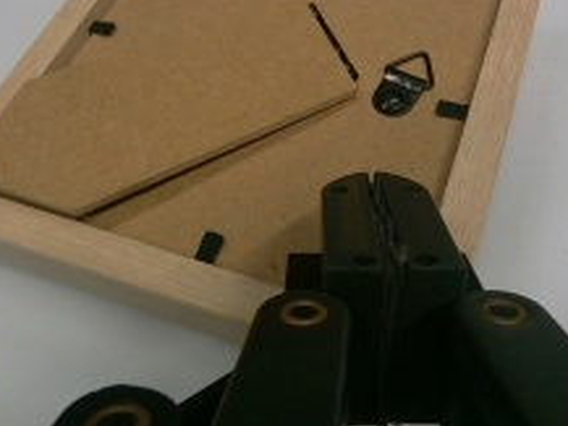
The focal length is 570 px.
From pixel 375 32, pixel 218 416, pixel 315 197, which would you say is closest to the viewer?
pixel 218 416

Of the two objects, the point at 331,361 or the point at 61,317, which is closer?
the point at 331,361

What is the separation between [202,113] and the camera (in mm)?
131

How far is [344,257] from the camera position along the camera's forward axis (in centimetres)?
7.9

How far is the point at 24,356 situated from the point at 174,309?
0.161 ft

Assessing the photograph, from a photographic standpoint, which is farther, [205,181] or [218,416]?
[205,181]

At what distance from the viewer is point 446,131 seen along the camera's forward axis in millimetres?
124

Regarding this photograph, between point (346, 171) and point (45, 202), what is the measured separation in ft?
0.211

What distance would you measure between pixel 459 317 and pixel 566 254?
0.246 feet

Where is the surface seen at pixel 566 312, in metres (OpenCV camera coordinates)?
(0.065, 0.023, 0.126)

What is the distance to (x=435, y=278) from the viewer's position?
7.5cm

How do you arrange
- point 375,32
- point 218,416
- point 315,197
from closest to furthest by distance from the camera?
point 218,416 → point 315,197 → point 375,32

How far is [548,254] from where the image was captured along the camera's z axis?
0.133m

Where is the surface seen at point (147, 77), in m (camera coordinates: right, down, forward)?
(-0.033, -0.033, 0.139)

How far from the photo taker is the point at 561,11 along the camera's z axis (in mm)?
167

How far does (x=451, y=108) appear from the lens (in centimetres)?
12.5

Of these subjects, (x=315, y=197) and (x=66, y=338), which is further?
(x=66, y=338)

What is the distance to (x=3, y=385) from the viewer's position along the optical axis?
0.139 m

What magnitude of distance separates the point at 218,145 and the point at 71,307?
2.32 inches

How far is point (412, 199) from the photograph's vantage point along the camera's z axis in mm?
93

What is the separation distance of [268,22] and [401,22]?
34 millimetres

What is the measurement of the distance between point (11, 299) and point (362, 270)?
0.110m

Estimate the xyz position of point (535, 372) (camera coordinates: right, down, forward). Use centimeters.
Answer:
(2.8, 1.7, 6.1)
